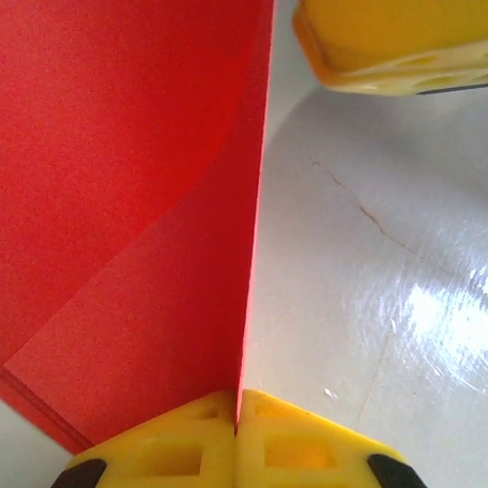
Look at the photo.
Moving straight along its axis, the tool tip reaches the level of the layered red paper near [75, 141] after 0.020 meters.
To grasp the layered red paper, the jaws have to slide left.
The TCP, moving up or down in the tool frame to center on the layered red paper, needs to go 0.055 meters up.
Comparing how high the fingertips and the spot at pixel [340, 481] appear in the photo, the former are higher.
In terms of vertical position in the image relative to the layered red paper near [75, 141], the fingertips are further down.
